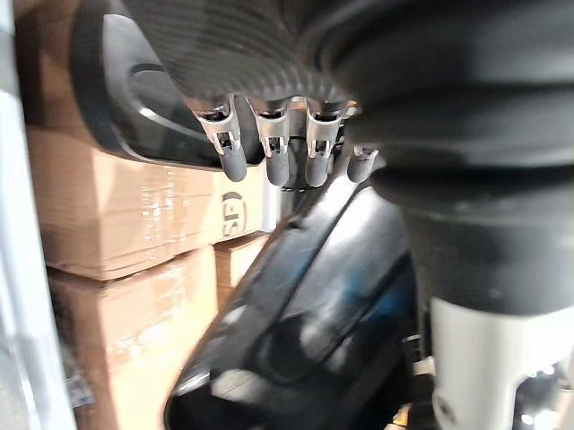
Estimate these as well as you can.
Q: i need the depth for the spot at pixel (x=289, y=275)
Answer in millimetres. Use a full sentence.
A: The camera is separated from the spot at pixel (x=289, y=275) by 174 millimetres.
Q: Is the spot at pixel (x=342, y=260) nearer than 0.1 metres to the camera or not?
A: no
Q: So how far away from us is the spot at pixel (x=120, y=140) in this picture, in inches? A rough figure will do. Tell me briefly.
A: The spot at pixel (x=120, y=140) sits 8 inches from the camera.
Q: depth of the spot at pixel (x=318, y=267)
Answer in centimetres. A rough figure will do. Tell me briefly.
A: The depth of the spot at pixel (x=318, y=267) is 18 centimetres.
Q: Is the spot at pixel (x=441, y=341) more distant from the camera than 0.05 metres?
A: yes
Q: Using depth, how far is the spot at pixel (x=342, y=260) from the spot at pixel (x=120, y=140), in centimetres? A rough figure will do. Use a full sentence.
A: The real-world distance between the spot at pixel (x=342, y=260) and the spot at pixel (x=120, y=140) is approximately 20 centimetres.
